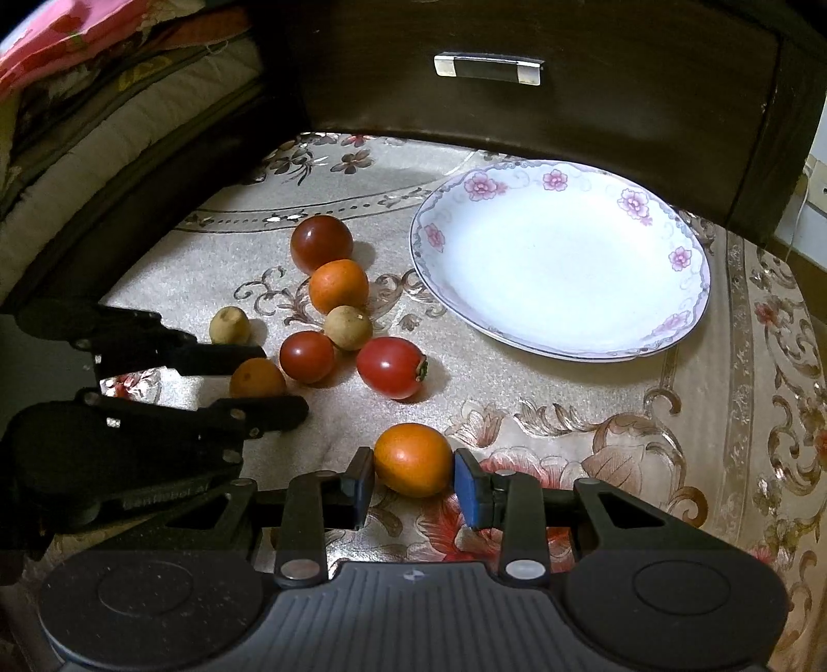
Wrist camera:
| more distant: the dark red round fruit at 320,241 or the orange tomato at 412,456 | The dark red round fruit |
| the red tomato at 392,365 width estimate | 34 millimetres |
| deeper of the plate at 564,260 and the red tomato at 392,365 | The plate |
